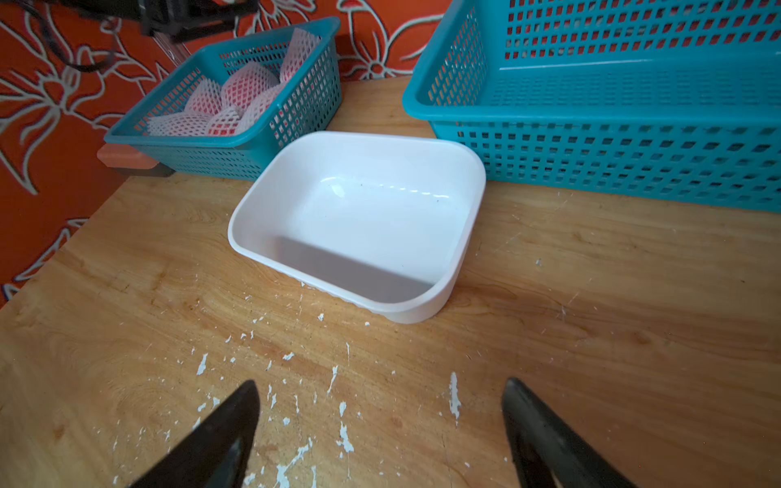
**Question:** If one arm comes in from the left edge of the photo and another from the right, which arm is farther from the teal basket @ (625,97), right or left?
**Answer:** left

**Question:** Trimming one side off the image so that the part of the teal basket @ (625,97) is cut out, which side goes, the right or left?
**Answer:** right

